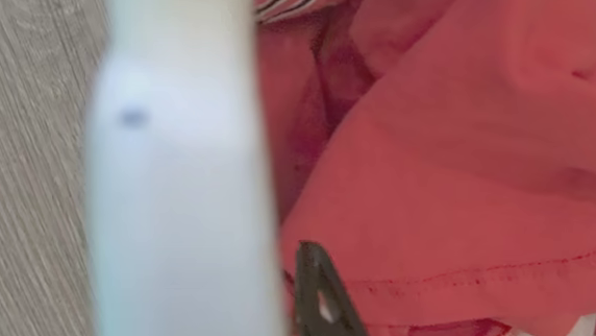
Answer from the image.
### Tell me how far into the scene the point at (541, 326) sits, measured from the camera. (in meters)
0.162m

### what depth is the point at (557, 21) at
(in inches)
4.3in

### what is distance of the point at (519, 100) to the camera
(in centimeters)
11.0cm

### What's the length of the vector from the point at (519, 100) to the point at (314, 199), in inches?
2.3in

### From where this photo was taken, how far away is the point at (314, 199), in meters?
0.142m

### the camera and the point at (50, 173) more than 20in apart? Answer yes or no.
No

